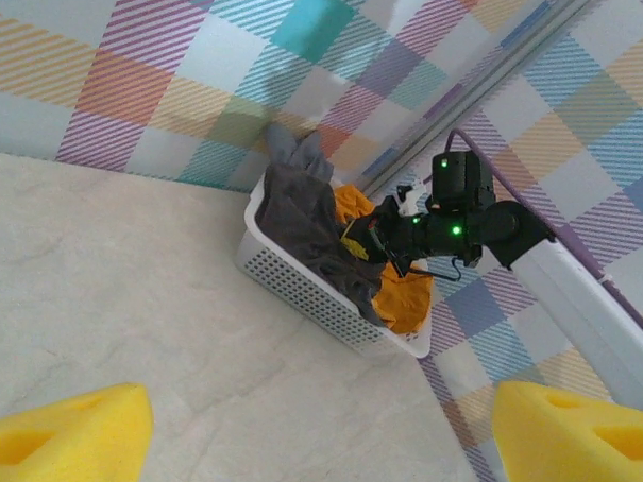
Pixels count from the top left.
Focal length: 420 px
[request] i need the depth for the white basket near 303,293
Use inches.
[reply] Approx. 23.5 in
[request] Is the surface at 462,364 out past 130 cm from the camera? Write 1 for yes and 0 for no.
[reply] 0
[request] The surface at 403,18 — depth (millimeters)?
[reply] Approx. 586 mm
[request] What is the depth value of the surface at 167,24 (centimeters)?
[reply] Approx. 45.4 cm
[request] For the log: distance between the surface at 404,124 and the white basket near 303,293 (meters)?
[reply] Approx. 0.418 m
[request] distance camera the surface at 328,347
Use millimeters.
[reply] Approx. 649 mm
